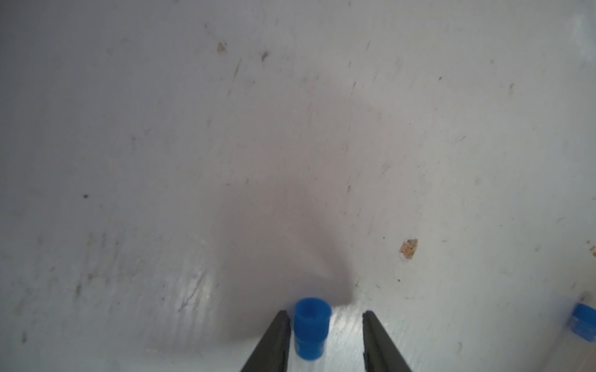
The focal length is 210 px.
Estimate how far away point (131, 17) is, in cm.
7.1
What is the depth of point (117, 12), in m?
0.070
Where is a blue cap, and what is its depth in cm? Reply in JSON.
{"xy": [313, 310], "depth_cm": 9.5}
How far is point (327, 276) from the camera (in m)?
0.103
